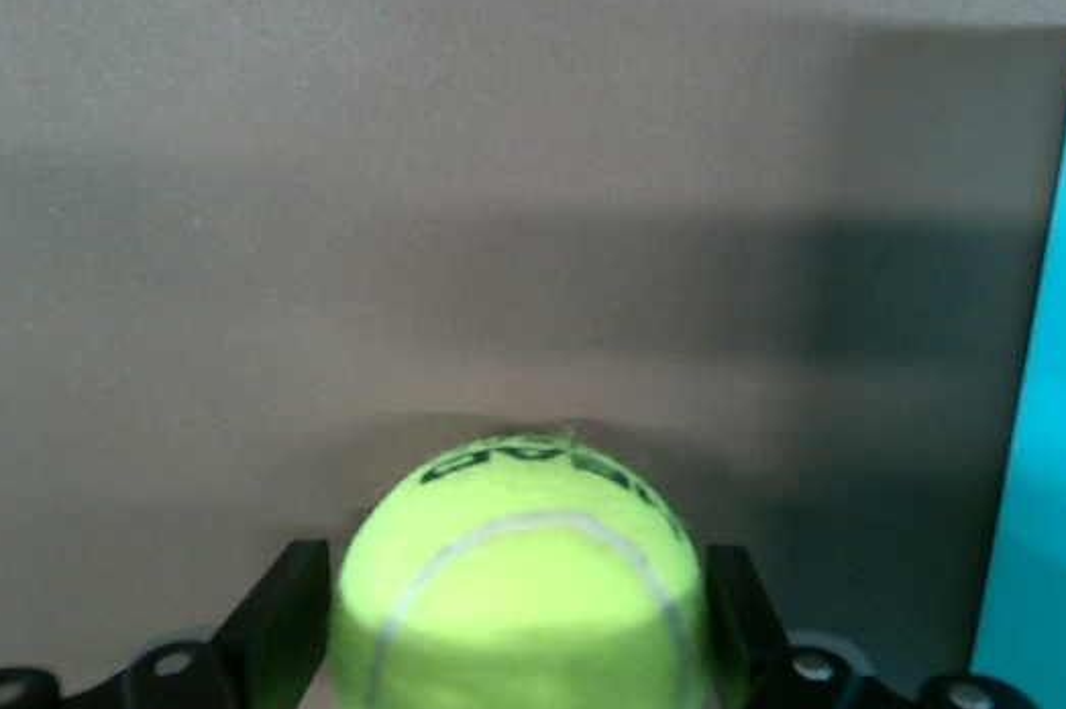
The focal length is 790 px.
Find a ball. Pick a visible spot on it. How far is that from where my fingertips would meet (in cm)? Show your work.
Where the fingertips would meet: at (523, 575), depth ≈ 16.4 cm
Ball: at (522, 602), depth ≈ 12.1 cm
Forward = object depth - fingertip depth = 12.1 - 16.4 = -4.3 cm
Right of the fingertips ≈ 0.3 cm
Down from the fingertips ≈ -1.2 cm
Distance = √(forward² + right² + down²) = √((-4.3)² + 0.3² + (-1.2)²) = 4.5 cm
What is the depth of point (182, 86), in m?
0.147
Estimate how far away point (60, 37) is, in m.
0.144
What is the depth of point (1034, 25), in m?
0.158
